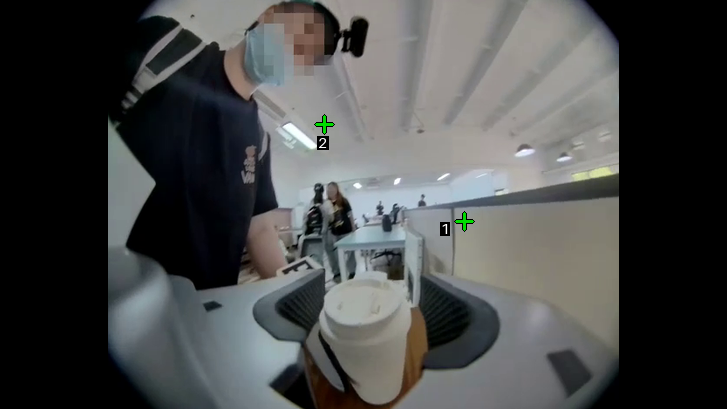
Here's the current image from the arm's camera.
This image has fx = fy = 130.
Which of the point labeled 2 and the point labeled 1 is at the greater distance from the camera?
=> the point labeled 2
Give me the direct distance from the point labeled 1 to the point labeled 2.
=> 3.81 metres
